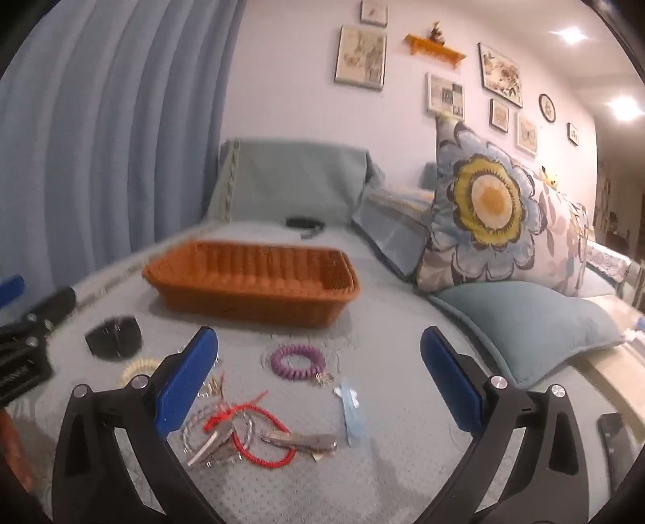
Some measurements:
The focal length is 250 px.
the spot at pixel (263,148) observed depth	116.8 centimetres.
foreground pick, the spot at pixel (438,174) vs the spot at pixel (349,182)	The spot at pixel (438,174).
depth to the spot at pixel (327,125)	127.1 centimetres.
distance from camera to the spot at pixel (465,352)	29.7 centimetres.
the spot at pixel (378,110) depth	125.0 centimetres.
